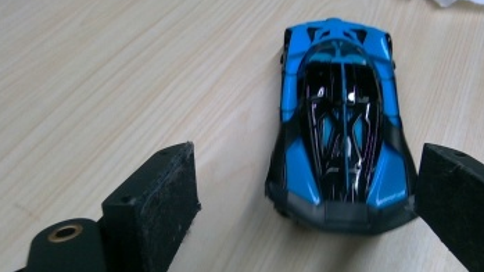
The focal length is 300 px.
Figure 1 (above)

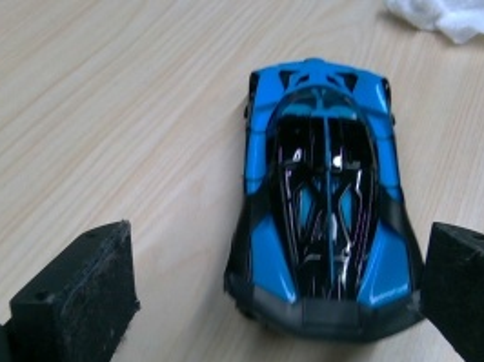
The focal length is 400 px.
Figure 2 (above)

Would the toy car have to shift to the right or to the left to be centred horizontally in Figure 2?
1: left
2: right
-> 1
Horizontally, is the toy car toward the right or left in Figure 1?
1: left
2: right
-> 2
